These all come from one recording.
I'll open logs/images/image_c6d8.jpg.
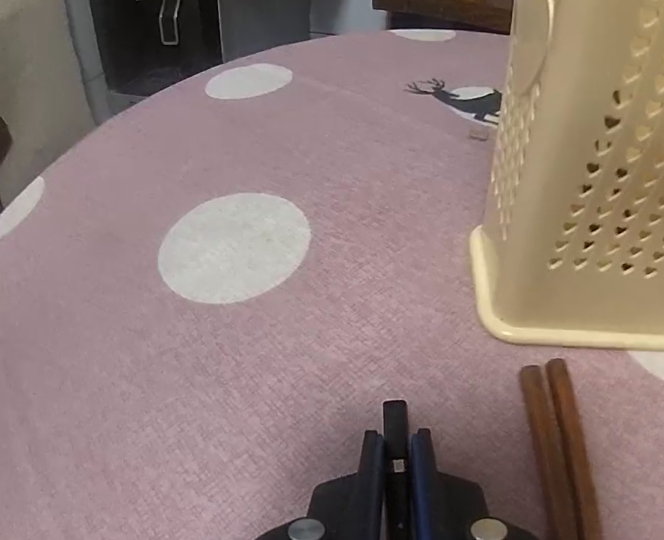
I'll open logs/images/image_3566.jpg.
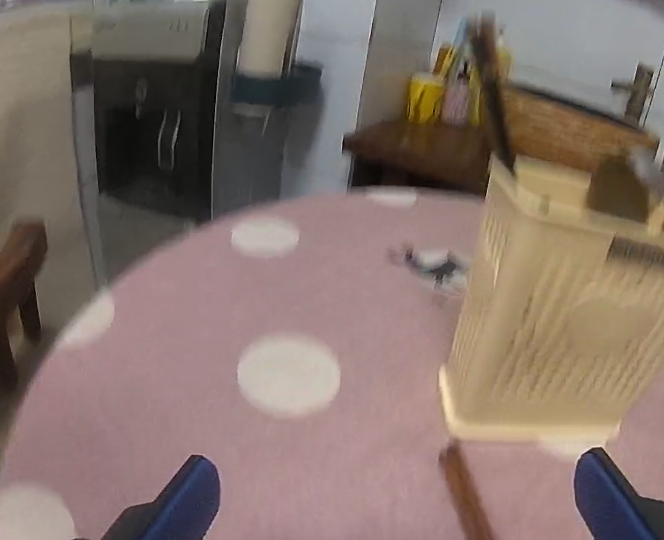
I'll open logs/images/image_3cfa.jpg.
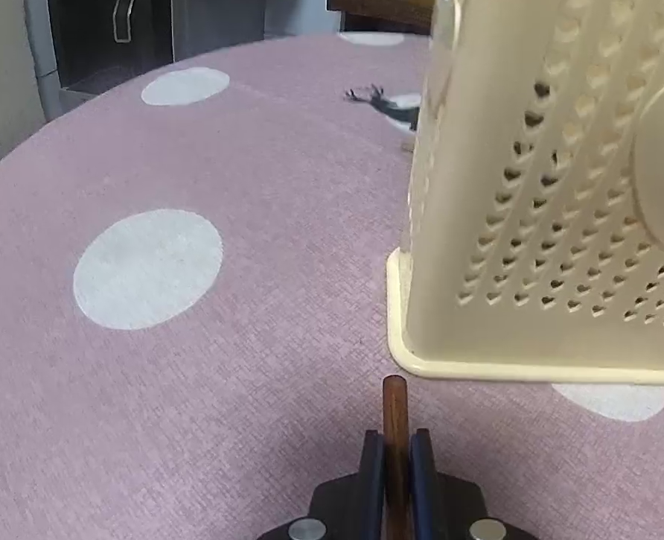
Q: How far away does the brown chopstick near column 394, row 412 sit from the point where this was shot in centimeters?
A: About 13.3 cm
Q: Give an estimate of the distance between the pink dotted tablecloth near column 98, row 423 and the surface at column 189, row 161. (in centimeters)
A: About 15.4 cm
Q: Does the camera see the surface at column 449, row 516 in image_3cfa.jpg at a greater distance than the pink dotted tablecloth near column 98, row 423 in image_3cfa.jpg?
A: No
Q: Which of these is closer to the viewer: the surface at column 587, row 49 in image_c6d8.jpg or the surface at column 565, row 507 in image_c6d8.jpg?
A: The surface at column 587, row 49 in image_c6d8.jpg
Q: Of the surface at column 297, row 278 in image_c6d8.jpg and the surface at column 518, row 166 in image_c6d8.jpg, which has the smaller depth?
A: The surface at column 518, row 166 in image_c6d8.jpg
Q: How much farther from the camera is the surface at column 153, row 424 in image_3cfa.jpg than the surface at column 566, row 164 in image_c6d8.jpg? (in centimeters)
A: 3.3 cm
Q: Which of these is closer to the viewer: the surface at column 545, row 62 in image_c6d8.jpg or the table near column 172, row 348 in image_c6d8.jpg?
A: The surface at column 545, row 62 in image_c6d8.jpg
